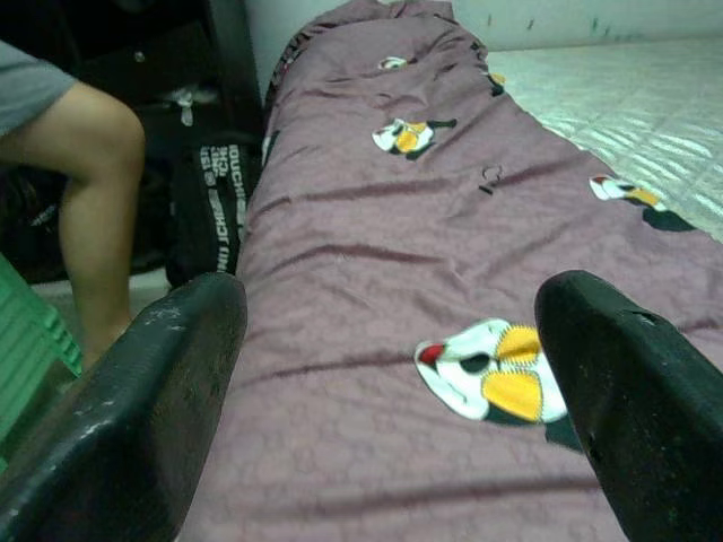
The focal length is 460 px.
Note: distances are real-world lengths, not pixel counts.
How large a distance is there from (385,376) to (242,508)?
11.5 centimetres

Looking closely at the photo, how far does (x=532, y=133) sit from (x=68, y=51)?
0.923 m

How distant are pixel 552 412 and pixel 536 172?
0.349 meters

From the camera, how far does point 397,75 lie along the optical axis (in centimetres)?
95.3

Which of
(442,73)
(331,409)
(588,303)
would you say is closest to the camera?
(588,303)

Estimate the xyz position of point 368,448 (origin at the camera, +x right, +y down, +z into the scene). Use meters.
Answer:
(0.002, 0.100, 0.258)

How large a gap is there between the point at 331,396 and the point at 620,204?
0.373 meters

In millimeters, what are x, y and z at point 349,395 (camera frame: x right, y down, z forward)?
(-10, 80, 293)

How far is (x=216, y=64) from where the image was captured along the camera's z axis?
38.03 inches

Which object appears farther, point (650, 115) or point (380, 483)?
point (650, 115)

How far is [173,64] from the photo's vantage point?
37.60 inches

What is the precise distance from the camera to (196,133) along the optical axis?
1.047m

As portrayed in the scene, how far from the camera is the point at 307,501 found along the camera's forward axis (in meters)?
0.235

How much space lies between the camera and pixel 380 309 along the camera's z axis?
36.0 centimetres

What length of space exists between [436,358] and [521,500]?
0.352 feet

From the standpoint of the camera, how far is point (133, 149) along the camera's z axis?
0.726 meters

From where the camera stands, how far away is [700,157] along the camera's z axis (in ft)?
2.059

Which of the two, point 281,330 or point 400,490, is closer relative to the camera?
point 400,490

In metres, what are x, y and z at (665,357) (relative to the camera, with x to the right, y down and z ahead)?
(0.043, 0.012, 0.065)

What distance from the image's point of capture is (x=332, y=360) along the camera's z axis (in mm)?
318

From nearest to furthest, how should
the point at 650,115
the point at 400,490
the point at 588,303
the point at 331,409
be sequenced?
the point at 588,303 → the point at 400,490 → the point at 331,409 → the point at 650,115

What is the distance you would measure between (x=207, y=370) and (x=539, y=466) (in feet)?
0.711

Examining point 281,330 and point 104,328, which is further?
point 104,328
